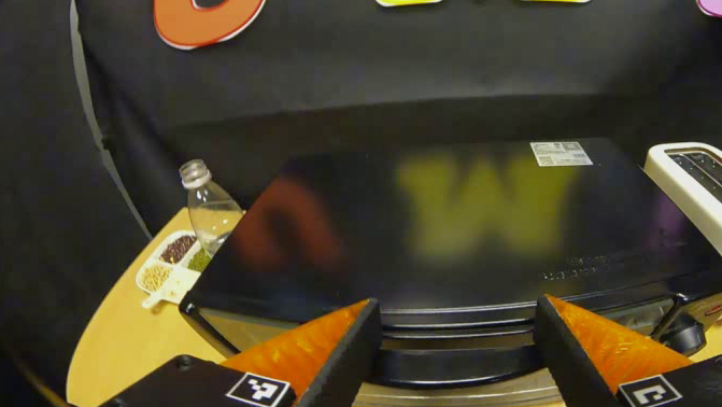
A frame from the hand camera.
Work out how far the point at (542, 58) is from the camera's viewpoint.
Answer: 15.6 in.
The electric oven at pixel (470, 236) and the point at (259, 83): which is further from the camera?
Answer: The point at (259, 83).
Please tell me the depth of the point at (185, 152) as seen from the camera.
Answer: 24.5 in.
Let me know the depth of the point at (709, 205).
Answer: 6.7 in.
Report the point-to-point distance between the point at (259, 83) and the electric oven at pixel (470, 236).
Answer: 18.5 in.
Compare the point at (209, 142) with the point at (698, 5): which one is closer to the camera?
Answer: The point at (698, 5).
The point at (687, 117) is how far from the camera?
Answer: 14.4 in.
